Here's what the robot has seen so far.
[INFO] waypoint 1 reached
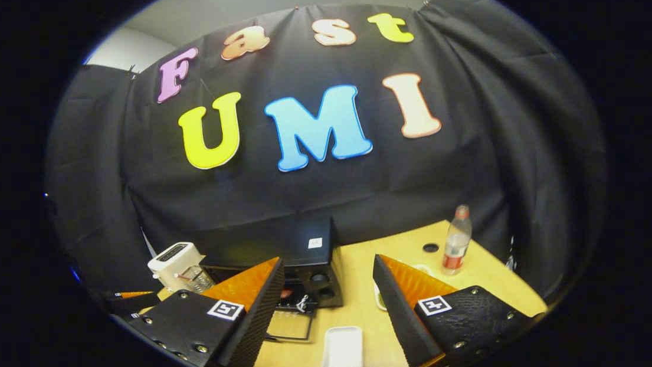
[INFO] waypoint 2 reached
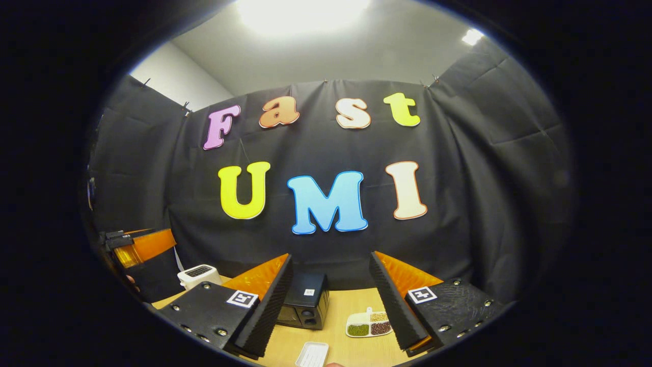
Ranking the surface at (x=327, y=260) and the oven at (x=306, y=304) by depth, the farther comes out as the surface at (x=327, y=260).
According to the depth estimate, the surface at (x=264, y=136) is 75.2 centimetres from the camera.
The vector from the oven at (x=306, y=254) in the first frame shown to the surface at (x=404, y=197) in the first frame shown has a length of 43.5 centimetres.
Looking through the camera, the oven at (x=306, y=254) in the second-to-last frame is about 34.7 centimetres away.
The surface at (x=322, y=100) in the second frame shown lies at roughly 79.8 centimetres from the camera.
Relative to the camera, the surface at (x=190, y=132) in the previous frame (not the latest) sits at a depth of 60.2 centimetres.
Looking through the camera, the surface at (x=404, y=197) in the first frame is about 62.5 centimetres away.
